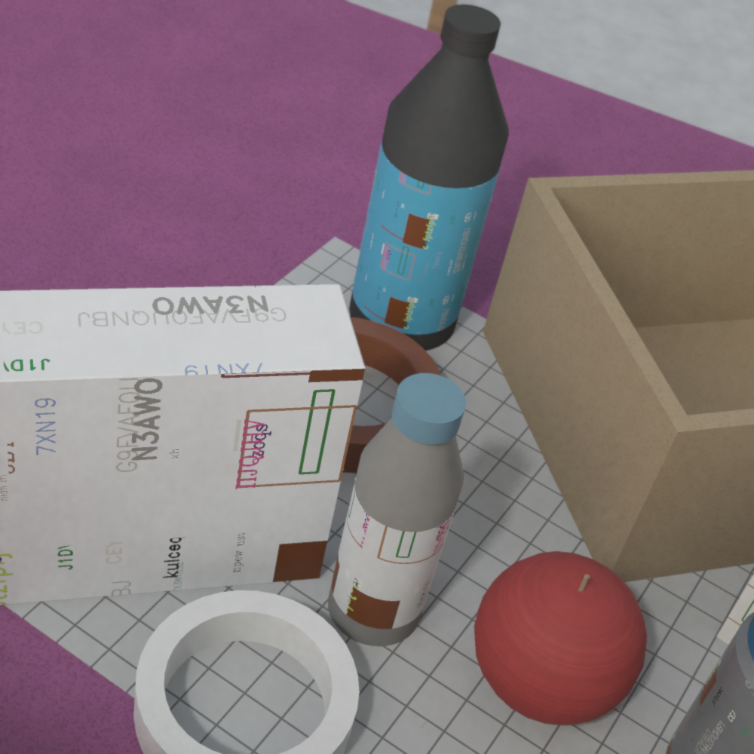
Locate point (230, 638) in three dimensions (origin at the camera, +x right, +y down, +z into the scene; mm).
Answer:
(-71, 126, 621)

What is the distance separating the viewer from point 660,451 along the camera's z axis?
0.620 meters

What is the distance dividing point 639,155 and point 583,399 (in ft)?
1.217

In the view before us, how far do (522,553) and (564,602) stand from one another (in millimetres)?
114

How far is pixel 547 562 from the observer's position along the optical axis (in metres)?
0.600

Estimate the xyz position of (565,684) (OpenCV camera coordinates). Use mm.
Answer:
(84, 137, 572)

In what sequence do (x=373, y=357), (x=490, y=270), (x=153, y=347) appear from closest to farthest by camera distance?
(x=153, y=347), (x=373, y=357), (x=490, y=270)

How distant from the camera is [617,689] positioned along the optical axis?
582 millimetres

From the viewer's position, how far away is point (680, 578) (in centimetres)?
69.8

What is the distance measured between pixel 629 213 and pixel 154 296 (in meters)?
0.325

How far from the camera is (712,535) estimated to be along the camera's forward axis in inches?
26.79

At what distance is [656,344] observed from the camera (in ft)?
2.734

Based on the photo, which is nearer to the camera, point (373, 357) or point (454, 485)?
point (454, 485)

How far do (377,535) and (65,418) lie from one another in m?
0.147

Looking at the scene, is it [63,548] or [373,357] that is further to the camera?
[373,357]

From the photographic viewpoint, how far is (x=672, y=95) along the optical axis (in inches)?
104.99

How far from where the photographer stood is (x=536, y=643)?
574 millimetres

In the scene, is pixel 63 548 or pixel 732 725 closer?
pixel 732 725

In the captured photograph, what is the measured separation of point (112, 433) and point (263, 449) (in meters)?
0.069

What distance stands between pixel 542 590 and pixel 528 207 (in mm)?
248

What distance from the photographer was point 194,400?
0.546 meters

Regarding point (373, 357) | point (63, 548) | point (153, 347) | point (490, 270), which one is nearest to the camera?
point (153, 347)

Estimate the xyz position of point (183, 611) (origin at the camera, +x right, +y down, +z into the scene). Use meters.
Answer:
(-0.091, 0.110, 0.602)
